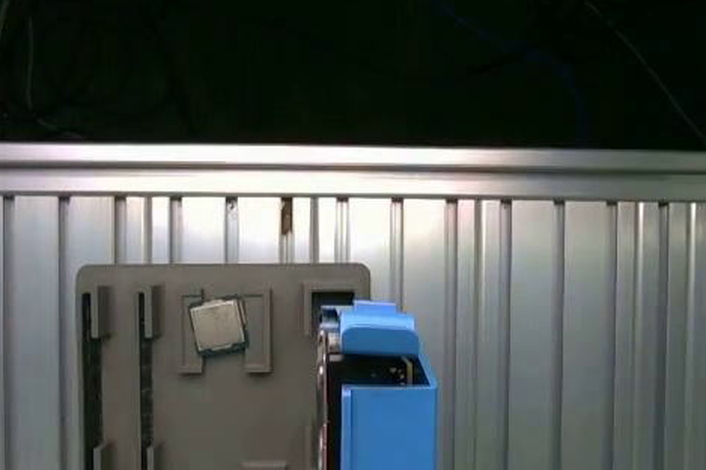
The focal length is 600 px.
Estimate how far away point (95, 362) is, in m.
0.412
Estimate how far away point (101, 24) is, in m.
1.222
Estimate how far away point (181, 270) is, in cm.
42.1
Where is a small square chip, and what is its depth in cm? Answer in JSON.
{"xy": [219, 323], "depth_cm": 41.0}
